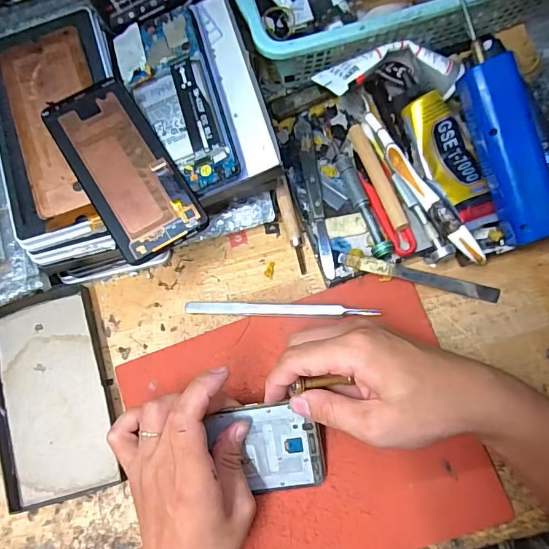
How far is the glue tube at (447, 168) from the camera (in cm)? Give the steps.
Edge pixels: (422, 94), (472, 229)
Real size parallel to the image plane ≈ 11.5 cm
Apparent size = √((472 − 422)² + (229 − 94)²) = 144 px
Focal length ≈ 430 px
Depth = focal length × real size / apparent size = 430 × 11.5 / 144 = 34.3 cm
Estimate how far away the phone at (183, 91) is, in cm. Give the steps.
Edge pixels: (148, 21), (205, 192)
Real size parallel to the image plane ≈ 13.7 cm
Apparent size = √((205 − 148)² + (192 − 21)²) = 180 px
Depth = focal length × real size / apparent size = 430 × 13.7 / 180 = 32.7 cm
